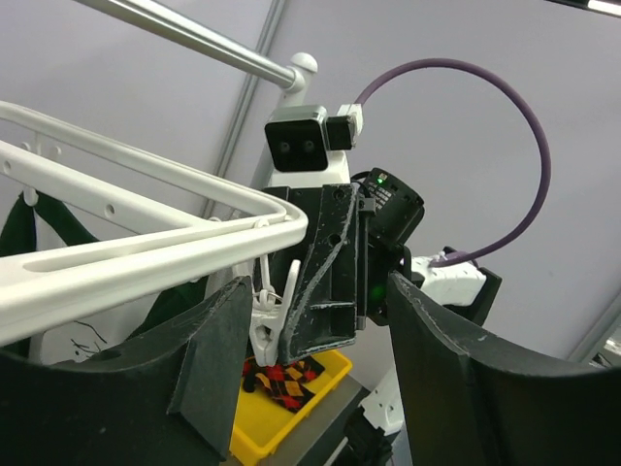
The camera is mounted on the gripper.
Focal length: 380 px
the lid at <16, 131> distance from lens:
no lid in this image
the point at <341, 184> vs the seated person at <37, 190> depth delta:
seated person not visible
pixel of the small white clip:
<270, 325>
